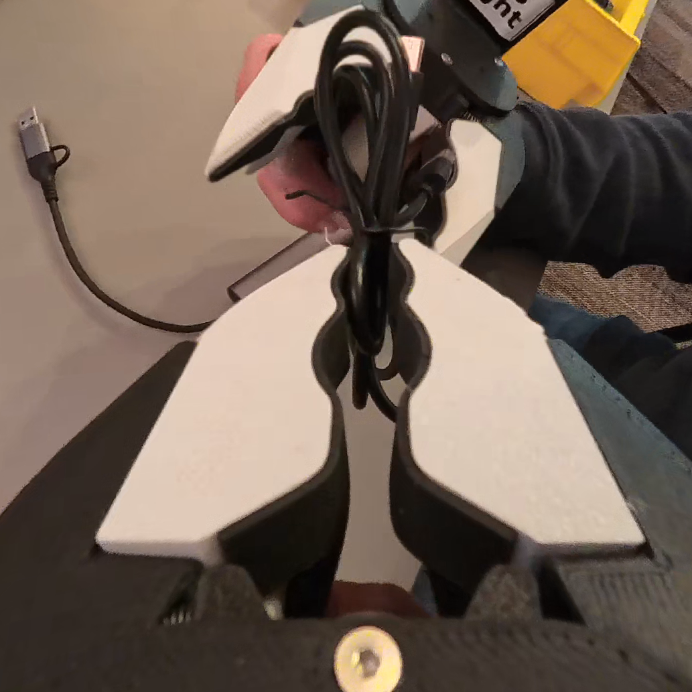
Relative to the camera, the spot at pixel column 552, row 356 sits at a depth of 89 mm.
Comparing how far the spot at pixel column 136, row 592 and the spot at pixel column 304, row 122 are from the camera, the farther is the spot at pixel column 304, row 122.
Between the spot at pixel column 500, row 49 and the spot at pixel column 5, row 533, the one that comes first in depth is the spot at pixel column 5, row 533.
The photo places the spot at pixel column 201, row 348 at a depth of 94 mm.
